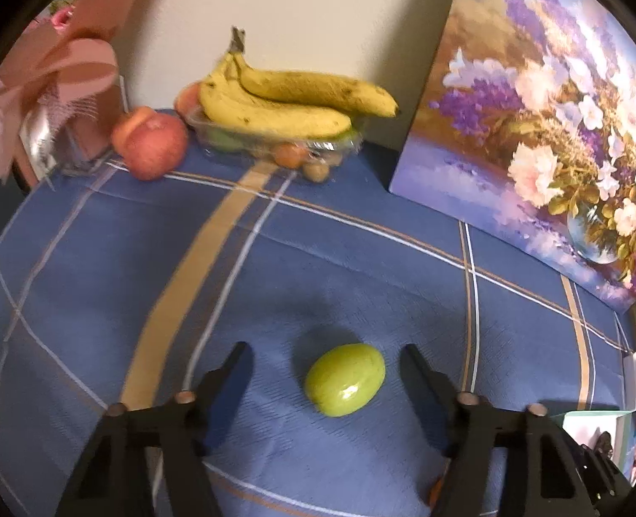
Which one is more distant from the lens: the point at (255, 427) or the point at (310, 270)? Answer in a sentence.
Between the point at (255, 427) and the point at (310, 270), the more distant from the lens is the point at (310, 270).
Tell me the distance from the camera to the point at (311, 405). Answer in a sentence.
Measured from the camera, the point at (311, 405) is 5.6 inches away.
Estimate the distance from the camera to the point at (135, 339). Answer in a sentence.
The depth of the point at (135, 339) is 5.7 inches.
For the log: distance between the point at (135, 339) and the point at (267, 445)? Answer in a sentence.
The estimated distance from the point at (267, 445) to the point at (135, 339) is 4.6 inches.
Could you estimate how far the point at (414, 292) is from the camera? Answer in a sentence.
The range from the camera to the point at (414, 292) is 7.8 inches.
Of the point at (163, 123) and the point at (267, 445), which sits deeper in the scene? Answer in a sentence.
Of the point at (163, 123) and the point at (267, 445), the more remote from the camera is the point at (163, 123).
